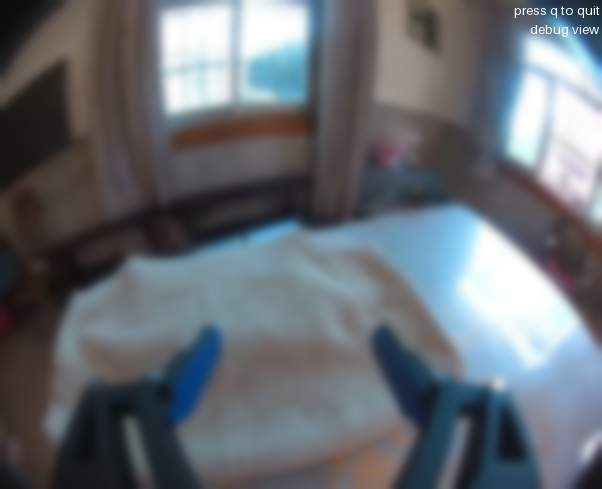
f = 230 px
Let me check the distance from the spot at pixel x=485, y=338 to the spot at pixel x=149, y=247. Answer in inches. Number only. 68.2
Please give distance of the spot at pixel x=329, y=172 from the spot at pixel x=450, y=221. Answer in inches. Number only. 42.3
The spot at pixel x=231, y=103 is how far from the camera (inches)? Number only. 42.2
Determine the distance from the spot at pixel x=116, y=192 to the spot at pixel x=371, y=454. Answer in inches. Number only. 63.2
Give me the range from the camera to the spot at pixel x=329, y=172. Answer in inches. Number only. 57.4
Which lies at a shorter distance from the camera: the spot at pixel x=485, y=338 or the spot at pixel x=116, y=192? spot at pixel x=485, y=338
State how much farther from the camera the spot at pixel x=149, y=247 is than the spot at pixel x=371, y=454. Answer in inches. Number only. 47.3
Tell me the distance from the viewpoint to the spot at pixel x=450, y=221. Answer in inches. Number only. 21.0
